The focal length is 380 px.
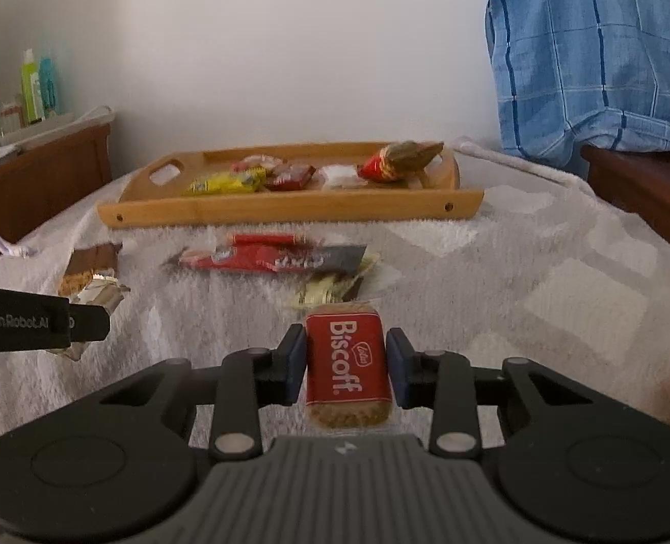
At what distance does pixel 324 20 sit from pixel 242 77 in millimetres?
200

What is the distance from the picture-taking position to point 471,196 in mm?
309

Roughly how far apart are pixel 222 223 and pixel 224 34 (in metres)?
0.532

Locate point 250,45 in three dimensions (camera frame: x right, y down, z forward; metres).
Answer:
(-0.171, -0.444, 0.645)

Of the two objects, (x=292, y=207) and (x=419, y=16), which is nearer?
(x=292, y=207)

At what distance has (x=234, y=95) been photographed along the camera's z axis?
27.48 inches

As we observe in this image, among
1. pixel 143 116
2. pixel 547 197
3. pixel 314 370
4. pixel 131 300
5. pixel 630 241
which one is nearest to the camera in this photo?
pixel 314 370

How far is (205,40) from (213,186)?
501mm

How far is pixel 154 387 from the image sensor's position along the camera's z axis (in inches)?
3.15

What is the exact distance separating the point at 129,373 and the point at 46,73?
2.778 feet

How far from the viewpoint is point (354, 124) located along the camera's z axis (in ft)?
2.350

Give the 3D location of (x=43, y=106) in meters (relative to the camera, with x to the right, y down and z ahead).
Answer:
(-0.674, -0.358, 0.615)

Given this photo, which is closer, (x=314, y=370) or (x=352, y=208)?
(x=314, y=370)

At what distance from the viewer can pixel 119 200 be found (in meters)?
0.353

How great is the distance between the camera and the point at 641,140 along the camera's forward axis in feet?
1.506

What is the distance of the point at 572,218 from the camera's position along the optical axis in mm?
321

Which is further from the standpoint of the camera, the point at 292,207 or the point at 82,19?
the point at 82,19

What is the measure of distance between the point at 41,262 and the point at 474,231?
42.6 centimetres

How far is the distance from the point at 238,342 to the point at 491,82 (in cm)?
70.2

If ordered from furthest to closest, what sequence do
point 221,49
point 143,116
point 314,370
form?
point 143,116
point 221,49
point 314,370

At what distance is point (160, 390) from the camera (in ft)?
0.242

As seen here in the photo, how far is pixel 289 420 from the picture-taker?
167mm

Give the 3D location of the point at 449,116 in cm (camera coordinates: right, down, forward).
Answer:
(22.8, -30.9, 69.1)
